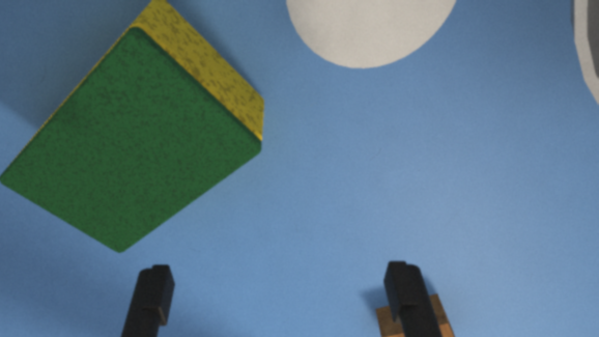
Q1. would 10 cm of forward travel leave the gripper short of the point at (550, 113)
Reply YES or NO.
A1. NO

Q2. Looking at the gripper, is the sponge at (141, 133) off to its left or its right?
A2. left

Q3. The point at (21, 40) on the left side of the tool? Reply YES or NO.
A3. YES

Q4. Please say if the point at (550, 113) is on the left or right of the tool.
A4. right

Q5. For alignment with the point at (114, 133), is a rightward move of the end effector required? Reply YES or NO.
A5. NO

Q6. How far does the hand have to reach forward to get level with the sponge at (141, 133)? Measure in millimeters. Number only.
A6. 39

